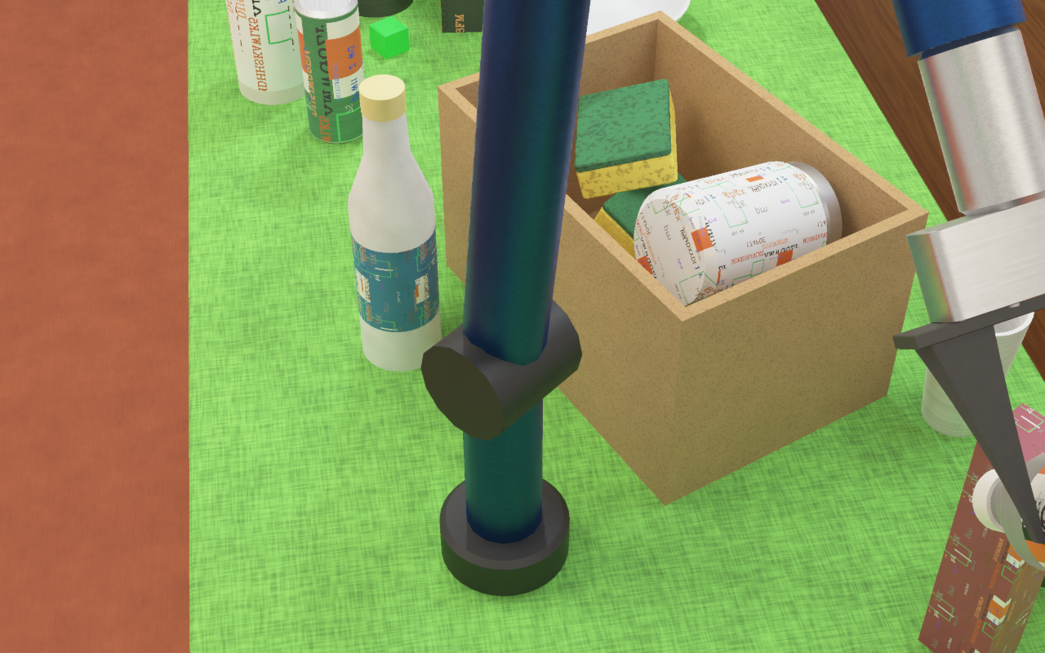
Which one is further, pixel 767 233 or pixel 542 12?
pixel 767 233

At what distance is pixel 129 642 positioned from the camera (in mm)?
1914

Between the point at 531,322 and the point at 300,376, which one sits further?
the point at 300,376

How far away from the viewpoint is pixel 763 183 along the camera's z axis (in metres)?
0.998

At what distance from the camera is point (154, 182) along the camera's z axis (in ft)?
8.638

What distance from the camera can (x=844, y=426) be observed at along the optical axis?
1.070 m

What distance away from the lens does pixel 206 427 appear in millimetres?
1071

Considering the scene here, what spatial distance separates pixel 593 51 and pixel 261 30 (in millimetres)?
340

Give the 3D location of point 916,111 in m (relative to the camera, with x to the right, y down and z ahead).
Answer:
(0.467, -0.255, 1.769)

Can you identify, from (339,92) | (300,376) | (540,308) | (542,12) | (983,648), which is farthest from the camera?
(339,92)

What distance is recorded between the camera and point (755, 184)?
0.995 metres

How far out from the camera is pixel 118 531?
2049mm

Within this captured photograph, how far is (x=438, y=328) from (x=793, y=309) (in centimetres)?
28.3

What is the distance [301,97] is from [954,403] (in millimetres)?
885

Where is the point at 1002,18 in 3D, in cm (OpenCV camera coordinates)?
(19.1, -12.3, 59.5)

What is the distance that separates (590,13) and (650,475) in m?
0.620

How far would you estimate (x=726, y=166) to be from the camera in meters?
1.149
